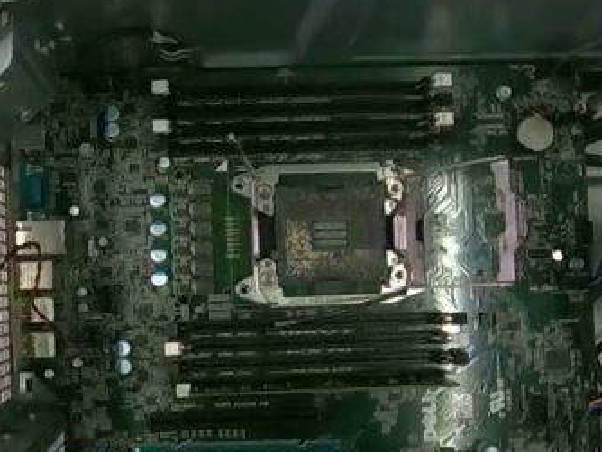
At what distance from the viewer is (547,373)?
0.406 metres

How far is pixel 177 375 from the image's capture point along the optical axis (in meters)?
0.361

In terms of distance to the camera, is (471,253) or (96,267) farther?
(471,253)

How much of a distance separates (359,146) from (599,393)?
187mm

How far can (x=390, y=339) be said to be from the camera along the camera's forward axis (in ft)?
1.277

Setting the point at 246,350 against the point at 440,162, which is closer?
the point at 246,350

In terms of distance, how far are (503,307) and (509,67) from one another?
133 mm

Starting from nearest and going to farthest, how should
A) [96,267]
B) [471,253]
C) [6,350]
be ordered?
[6,350]
[96,267]
[471,253]

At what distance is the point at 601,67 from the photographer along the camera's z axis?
1.446ft

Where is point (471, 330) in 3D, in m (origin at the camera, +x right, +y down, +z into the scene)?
(0.091, 0.057, 0.401)

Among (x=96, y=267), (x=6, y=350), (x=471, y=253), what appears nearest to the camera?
(x=6, y=350)

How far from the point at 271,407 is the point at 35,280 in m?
0.141

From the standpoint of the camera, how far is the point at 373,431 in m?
0.387

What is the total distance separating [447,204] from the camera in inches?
15.88

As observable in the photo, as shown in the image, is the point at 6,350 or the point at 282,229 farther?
the point at 282,229

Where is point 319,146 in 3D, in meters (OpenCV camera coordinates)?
(0.009, -0.043, 0.395)

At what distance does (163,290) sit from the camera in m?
0.375

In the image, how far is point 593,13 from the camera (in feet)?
1.152

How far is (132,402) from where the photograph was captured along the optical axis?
36.7 cm

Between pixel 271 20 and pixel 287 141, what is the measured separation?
0.082m

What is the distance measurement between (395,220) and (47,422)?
207mm

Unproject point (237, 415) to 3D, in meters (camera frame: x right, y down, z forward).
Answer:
(-0.034, 0.100, 0.373)

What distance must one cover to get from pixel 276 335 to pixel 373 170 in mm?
104
